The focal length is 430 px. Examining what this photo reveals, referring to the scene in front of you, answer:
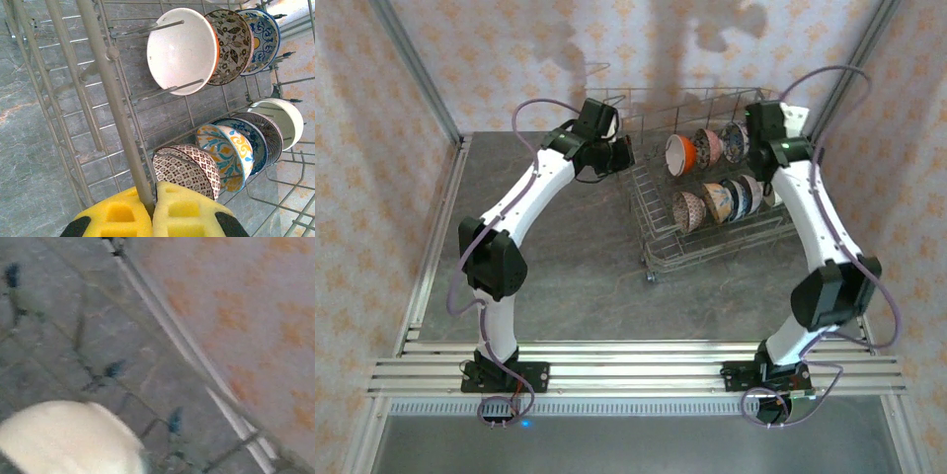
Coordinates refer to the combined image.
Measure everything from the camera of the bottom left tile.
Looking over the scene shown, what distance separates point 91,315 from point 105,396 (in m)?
0.10

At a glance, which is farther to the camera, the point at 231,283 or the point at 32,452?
the point at 231,283

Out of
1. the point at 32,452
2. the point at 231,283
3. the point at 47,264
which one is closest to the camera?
the point at 32,452

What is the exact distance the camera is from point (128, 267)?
53.0 cm

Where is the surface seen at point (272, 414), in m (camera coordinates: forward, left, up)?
(0.481, -0.132, -0.068)

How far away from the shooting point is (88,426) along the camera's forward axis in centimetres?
26.1

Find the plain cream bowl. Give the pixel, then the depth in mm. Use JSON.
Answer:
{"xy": [80, 467], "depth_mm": 243}

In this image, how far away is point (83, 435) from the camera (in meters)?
0.25

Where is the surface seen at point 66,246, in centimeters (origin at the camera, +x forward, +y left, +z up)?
(50.6, 10.6, 12.7)

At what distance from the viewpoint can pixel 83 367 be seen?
431mm

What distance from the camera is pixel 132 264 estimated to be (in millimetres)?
549

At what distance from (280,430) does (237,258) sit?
0.651ft

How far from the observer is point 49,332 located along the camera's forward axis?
1.453 feet

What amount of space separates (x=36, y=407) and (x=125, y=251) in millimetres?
328

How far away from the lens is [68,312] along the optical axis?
0.46 metres

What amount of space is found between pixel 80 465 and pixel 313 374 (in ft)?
0.85

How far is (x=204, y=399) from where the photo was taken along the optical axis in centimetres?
44.8

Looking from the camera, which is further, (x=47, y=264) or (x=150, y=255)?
(x=150, y=255)
